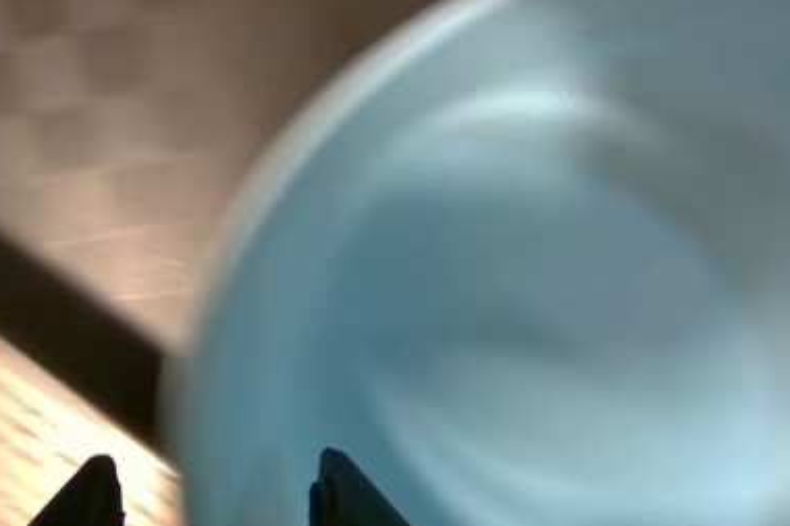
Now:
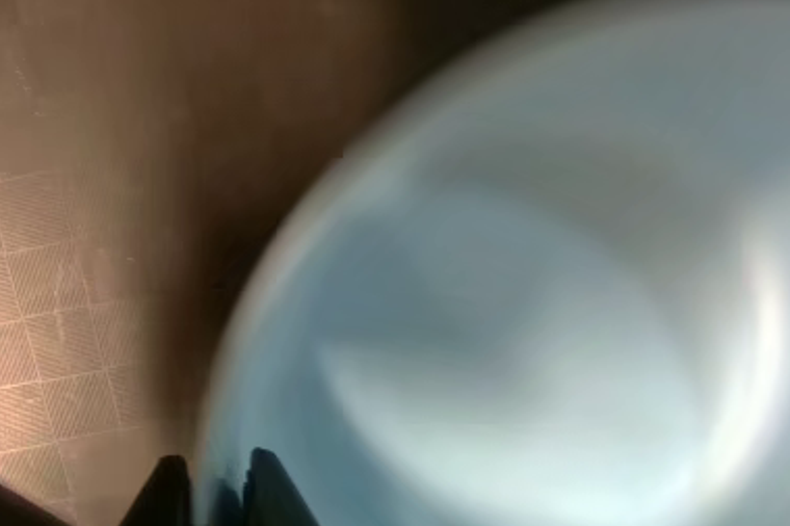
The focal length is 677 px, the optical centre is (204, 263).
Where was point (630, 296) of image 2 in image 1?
out of view
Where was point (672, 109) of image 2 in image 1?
out of view
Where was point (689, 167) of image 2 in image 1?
out of view
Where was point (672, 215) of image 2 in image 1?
out of view
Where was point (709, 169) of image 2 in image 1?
out of view
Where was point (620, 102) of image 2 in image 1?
out of view
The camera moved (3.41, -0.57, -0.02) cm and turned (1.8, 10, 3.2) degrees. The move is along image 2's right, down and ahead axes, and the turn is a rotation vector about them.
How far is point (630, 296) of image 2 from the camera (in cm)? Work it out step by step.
Same point in image 1: out of view, so can't triangulate
Estimated depth ≈ 11.7 cm
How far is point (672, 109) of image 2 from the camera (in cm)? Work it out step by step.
Same point in image 1: out of view, so can't triangulate
Estimated depth ≈ 10.9 cm
